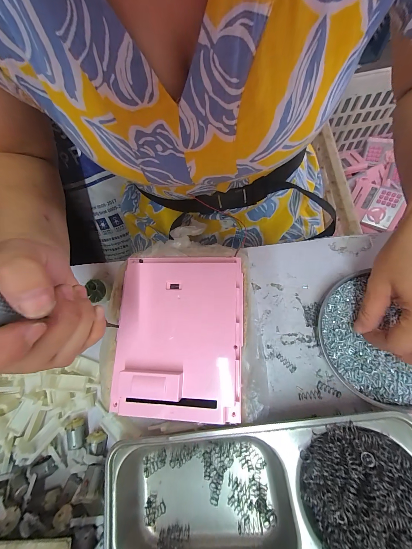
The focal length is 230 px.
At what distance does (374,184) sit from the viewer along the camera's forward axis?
2.642 ft

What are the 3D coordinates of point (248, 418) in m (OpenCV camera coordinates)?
(0.040, 0.135, 0.219)

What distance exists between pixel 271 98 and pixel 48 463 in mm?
401

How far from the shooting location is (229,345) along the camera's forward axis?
223 mm

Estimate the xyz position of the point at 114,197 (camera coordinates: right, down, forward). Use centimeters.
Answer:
(-30.8, -25.7, 78.7)

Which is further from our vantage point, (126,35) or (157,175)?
(157,175)

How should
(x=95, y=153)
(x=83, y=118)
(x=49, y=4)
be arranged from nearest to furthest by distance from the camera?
(x=49, y=4)
(x=83, y=118)
(x=95, y=153)

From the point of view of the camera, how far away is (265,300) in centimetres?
28.4

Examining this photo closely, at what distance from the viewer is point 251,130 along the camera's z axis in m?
0.188

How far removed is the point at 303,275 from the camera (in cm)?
28.3

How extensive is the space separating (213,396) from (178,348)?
0.175 ft

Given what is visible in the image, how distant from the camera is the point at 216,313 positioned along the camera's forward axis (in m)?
0.230

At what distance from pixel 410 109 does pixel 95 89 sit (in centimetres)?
31.7

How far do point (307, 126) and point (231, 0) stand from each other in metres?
0.100

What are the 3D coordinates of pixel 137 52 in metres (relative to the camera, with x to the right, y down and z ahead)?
(-0.045, -0.146, 0.154)

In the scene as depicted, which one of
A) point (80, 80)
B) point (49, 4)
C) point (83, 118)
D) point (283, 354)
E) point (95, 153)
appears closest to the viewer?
point (49, 4)

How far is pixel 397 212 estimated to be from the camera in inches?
29.17

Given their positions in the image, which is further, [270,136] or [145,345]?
[145,345]

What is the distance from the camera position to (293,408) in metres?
0.247

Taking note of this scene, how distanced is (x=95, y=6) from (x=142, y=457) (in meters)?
0.368

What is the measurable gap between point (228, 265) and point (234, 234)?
0.123 metres

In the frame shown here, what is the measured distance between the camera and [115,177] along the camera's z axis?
0.761 metres

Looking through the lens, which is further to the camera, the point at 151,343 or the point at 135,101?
the point at 151,343
